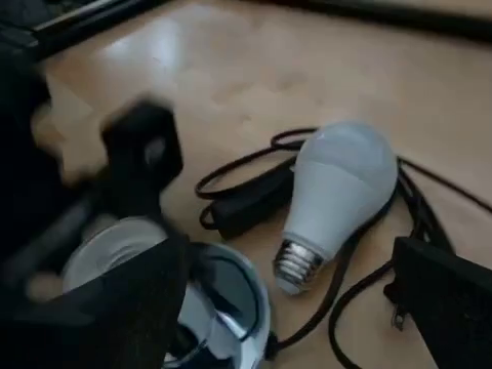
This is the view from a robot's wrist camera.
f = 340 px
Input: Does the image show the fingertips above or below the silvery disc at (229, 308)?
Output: Above
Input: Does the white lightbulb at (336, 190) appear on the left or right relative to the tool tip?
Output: Right
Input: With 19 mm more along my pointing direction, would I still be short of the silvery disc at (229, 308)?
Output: Yep
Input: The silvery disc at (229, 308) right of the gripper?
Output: Nope
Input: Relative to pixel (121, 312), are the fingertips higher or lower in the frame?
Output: Higher
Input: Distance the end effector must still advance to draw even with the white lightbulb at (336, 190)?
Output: 6.5 cm
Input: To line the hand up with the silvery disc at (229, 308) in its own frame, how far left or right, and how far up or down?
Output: Left: 2.6 cm, down: 5.9 cm
